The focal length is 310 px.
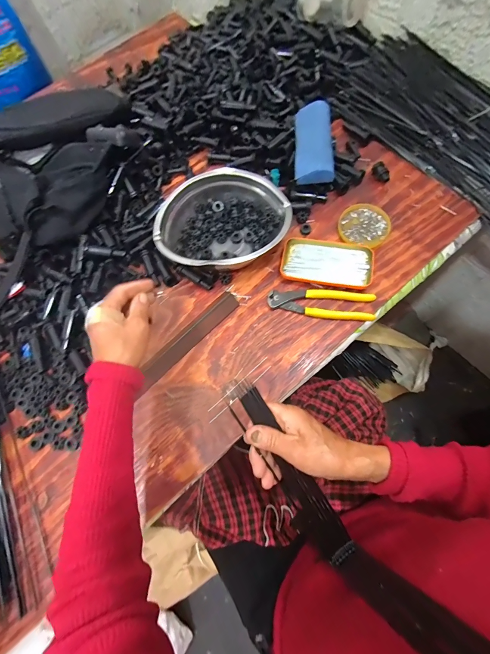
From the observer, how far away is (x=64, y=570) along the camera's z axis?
263 millimetres

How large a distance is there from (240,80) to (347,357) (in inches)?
34.34

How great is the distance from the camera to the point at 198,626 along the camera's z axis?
40.20 inches

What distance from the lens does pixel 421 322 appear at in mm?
1258

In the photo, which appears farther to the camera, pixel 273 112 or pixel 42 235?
pixel 273 112

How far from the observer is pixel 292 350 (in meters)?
0.472

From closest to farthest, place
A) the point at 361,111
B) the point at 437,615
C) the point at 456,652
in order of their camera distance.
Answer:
the point at 456,652 < the point at 437,615 < the point at 361,111

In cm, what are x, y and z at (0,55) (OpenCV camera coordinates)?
(-90.4, -100.5, 113.3)

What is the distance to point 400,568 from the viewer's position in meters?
0.276

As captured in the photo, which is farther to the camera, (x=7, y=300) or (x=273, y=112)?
(x=273, y=112)

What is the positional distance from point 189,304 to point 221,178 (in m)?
0.223

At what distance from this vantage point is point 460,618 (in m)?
0.198

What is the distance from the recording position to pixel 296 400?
1.867 ft

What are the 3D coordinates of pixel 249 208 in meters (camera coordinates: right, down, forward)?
(0.007, -0.211, 0.546)

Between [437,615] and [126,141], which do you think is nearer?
[437,615]

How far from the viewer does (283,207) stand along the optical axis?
50.6cm

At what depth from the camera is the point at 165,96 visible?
2.094 feet

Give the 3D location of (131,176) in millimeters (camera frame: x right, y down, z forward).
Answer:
(-216, -286, 582)

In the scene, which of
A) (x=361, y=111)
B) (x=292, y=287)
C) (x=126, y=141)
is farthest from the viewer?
(x=361, y=111)

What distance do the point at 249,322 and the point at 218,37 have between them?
26.62 inches

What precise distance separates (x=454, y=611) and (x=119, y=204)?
65.9cm

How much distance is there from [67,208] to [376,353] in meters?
1.019

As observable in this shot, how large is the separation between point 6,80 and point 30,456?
1.475 m
